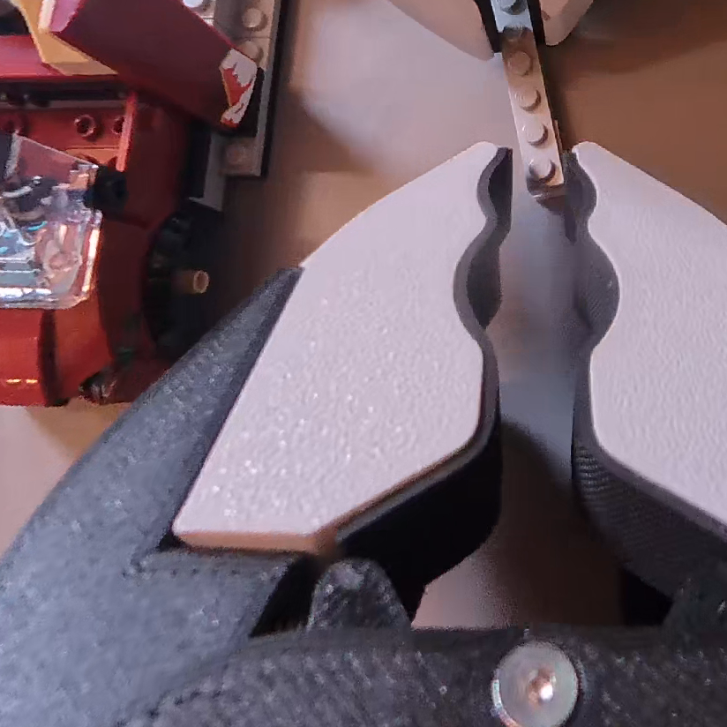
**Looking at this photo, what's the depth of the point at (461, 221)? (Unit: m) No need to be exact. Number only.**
0.10

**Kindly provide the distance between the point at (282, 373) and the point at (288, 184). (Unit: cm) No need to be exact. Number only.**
9

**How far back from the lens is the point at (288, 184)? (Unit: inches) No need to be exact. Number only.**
6

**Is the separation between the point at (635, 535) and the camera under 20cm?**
Yes.

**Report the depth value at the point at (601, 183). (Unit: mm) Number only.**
103

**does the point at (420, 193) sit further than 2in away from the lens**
Yes.

